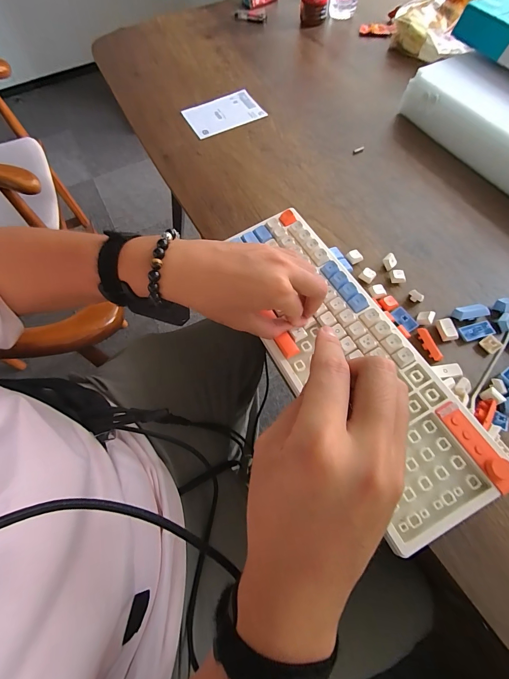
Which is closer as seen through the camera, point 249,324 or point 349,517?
point 349,517

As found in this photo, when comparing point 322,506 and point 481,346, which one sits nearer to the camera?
point 322,506

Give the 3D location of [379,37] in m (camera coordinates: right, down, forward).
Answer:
(0.293, -0.704, 0.722)

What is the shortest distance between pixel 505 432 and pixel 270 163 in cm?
51.7

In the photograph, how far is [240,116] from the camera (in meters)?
0.61

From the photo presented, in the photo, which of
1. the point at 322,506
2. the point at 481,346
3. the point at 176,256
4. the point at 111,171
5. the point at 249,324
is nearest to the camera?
the point at 322,506

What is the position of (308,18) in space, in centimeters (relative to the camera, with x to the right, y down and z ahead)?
(13.3, -78.7, 75.8)

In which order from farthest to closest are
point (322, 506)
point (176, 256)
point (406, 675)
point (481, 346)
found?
1. point (406, 675)
2. point (481, 346)
3. point (176, 256)
4. point (322, 506)

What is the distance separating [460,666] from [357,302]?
140.5 centimetres

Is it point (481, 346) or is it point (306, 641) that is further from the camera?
point (481, 346)

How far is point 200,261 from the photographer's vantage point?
27.5 cm

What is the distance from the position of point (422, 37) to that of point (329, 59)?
19.2 cm

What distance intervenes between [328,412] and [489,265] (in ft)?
1.35

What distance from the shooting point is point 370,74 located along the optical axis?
0.66 metres

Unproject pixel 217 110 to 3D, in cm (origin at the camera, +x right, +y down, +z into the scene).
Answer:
(-7.4, -46.2, 62.3)

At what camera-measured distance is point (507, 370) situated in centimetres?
34.8

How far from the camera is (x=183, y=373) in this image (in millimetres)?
560

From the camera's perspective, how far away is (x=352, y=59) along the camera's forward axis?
2.247 feet

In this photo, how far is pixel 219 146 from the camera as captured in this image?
57.5 cm

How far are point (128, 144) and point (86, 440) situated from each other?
6.672 ft

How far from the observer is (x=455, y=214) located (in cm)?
46.7

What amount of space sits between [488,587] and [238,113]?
791 millimetres

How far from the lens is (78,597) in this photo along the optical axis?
23.6 cm
